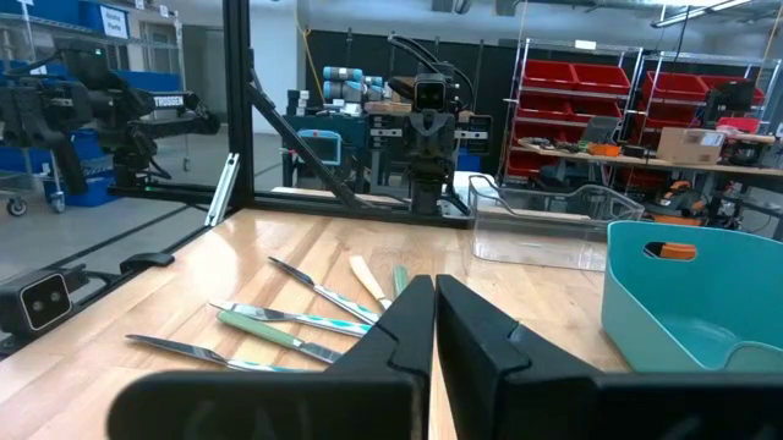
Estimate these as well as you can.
[request] Is the green-handled knife seen at 233,318 less than 20 cm from the gripper's fingertips?
A. No
B. Yes
[reply] A
[request] Sideways adjustment for the blade seen at 202,353?
A. left: 18.0 cm
B. right: 18.0 cm
[reply] A
[request] Do the fingers need to come up or go down in the wrist cam's view to aim at the blade seen at 202,353?
A. down
B. up
[reply] A
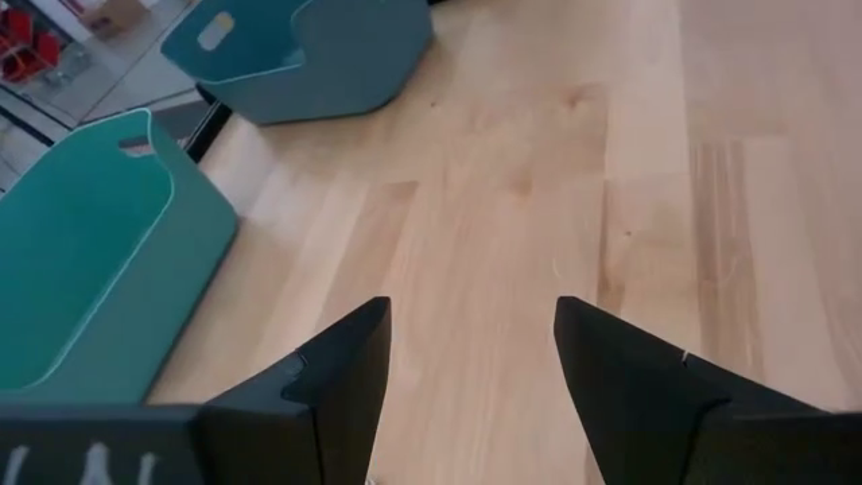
[request] Is the blue bin seen at 313,61 less than 20 cm from the gripper's fingertips?
A. Yes
B. No
[reply] B
